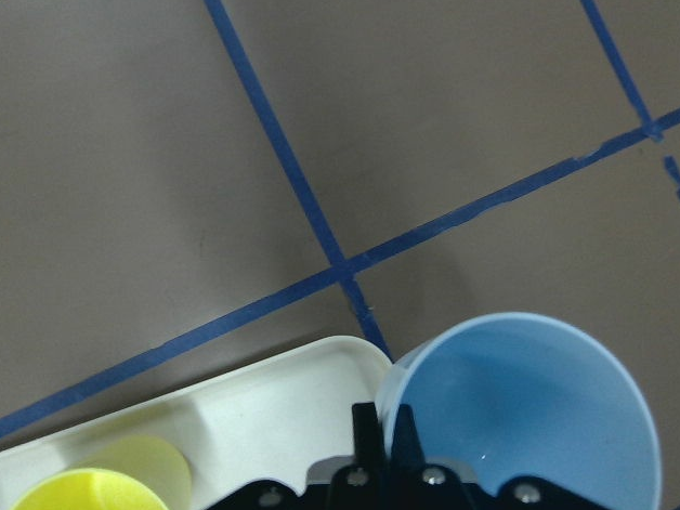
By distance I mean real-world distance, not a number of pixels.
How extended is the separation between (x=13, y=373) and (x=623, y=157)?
1.325 feet

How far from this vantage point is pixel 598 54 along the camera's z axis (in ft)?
1.105

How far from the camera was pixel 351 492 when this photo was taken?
10.6cm

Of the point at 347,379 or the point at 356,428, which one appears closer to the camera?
the point at 356,428

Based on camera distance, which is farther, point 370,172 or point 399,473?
point 370,172

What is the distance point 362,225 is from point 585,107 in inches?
6.73

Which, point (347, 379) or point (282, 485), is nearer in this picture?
point (282, 485)

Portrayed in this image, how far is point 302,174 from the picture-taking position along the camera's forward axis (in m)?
0.314

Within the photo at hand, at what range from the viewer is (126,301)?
0.301 m

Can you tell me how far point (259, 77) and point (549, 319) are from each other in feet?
0.748

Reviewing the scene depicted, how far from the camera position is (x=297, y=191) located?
0.314 metres

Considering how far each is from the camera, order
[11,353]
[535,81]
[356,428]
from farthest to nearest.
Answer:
1. [535,81]
2. [11,353]
3. [356,428]

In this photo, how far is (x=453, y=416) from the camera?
8.38 inches

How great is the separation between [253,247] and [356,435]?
0.191 metres

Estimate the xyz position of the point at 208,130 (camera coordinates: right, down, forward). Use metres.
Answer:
(-0.080, -0.076, 0.309)

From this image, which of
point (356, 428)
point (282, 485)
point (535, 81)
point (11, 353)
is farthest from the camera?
point (535, 81)

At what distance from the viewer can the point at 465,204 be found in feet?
1.066

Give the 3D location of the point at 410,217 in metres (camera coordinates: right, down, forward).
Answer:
(0.045, -0.024, 0.321)

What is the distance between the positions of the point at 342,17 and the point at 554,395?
25.4 cm

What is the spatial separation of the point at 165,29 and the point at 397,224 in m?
0.185

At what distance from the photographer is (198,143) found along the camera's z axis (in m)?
0.308

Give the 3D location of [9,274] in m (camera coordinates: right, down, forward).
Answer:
(-0.191, 0.011, 0.294)

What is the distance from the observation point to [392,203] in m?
0.320
